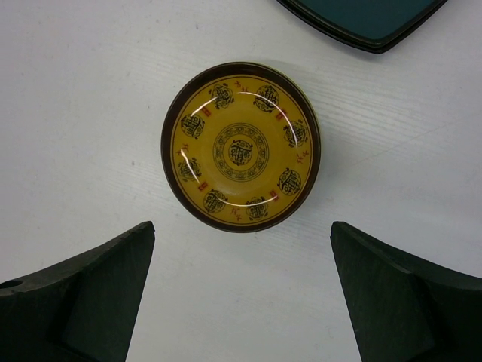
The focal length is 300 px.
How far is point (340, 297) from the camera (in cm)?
29.0
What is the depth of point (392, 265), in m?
0.088
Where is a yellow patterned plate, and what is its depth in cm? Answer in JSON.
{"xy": [242, 143], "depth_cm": 26.6}
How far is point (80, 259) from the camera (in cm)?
9.7
